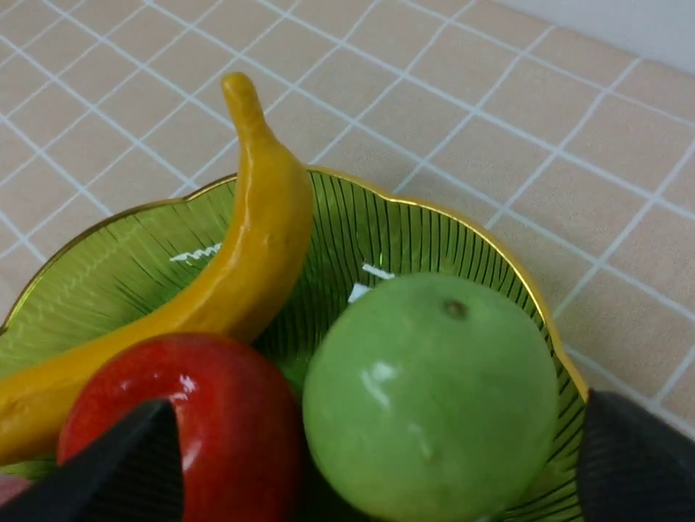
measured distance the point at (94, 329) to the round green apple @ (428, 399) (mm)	180
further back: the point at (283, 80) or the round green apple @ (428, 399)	point at (283, 80)
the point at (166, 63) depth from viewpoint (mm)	442
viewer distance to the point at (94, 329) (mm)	296
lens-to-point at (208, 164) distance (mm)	379
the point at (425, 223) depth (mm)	275
